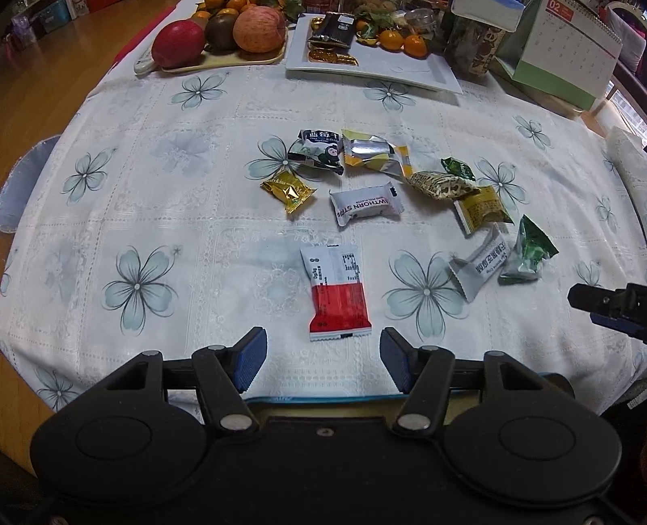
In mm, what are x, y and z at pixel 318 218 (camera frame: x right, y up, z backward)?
(-8, 40, -268)

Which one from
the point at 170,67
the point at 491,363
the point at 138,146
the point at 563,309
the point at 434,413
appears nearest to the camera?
the point at 434,413

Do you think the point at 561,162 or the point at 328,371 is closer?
the point at 328,371

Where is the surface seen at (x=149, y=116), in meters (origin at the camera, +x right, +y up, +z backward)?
(-0.227, 0.189, -0.305)

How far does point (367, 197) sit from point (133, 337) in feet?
0.786

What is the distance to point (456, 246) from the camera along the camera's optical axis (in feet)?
0.890

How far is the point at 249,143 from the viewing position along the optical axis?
0.296 m

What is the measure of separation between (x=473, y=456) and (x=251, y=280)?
0.217m

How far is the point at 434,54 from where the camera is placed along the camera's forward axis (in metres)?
0.388

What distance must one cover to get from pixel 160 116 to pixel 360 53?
30.8 cm

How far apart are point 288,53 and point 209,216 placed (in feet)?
0.884

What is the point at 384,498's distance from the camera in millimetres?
40

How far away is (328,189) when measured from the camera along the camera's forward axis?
0.923 ft

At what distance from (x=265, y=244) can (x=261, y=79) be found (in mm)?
247

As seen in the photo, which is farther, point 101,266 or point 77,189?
point 77,189

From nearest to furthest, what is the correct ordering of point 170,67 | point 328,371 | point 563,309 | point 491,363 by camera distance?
point 491,363, point 328,371, point 563,309, point 170,67

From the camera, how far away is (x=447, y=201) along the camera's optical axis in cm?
29.1

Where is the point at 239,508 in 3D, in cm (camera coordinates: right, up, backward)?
(-1.5, -4.1, -3.7)

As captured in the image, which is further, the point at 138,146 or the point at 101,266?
the point at 138,146

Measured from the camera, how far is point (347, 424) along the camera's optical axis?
61mm

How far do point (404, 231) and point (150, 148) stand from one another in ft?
0.960

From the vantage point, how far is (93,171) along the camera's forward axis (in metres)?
0.269

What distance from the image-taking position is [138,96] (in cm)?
32.0
